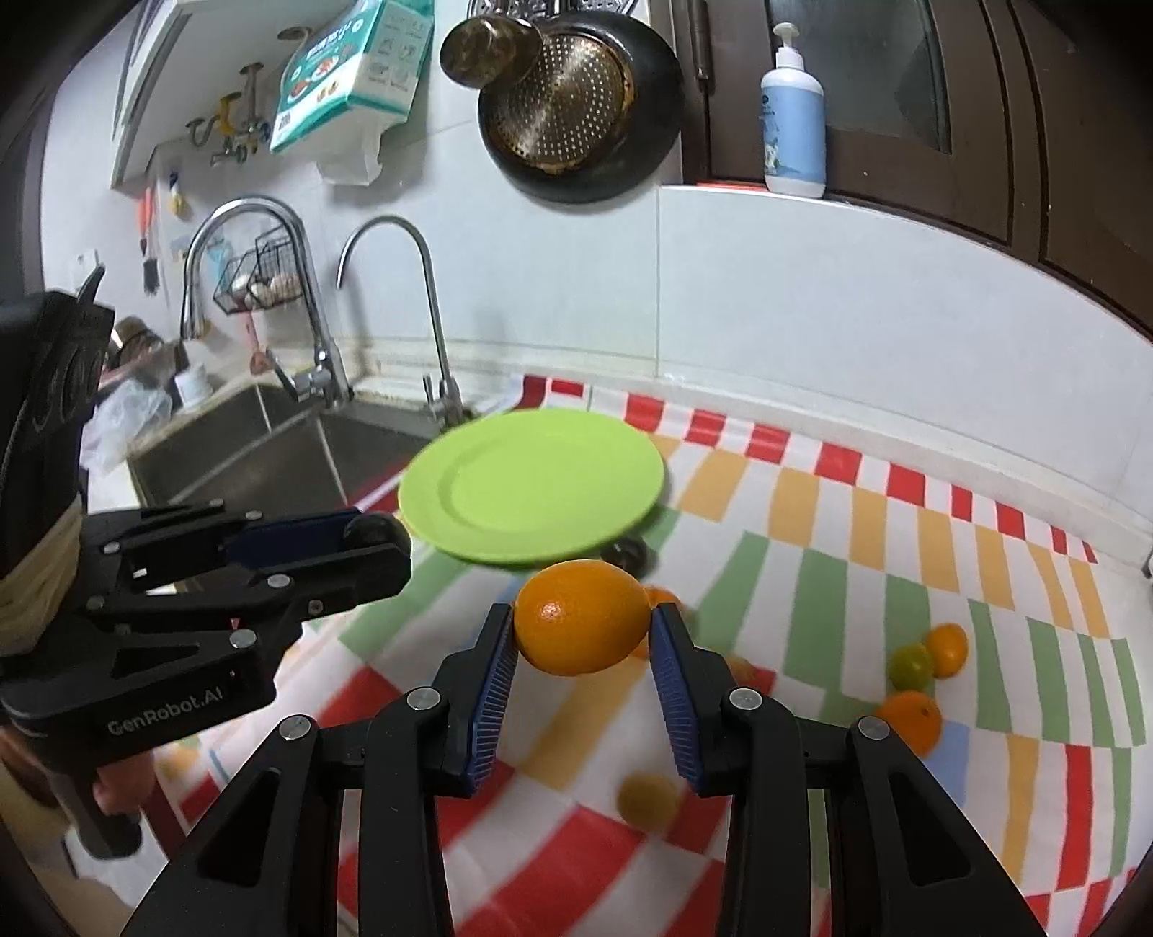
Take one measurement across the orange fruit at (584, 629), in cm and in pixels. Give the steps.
Real span ~ 3.0 cm
Opposite edges: (567, 561), (595, 671)
Span in pixels = sqrt((595 - 567)**2 + (671 - 561)**2) = 114 px
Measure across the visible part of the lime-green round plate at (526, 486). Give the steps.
Real span ~ 21.4 cm
Opposite edges: (400, 506), (663, 465)
Span in pixels = sqrt((663 - 400)**2 + (506 - 465)**2) = 266 px
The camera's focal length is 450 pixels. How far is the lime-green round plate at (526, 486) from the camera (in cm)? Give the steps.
Distance from the camera = focal length * real span / span in pixels = 450 * 21.4 / 266 = 36.2 cm
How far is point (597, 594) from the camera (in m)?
0.109
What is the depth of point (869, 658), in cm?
21.5
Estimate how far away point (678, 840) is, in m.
0.150
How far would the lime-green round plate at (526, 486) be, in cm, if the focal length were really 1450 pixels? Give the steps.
Distance from the camera = focal length * real span / span in pixels = 1450 * 21.4 / 266 = 116.7 cm
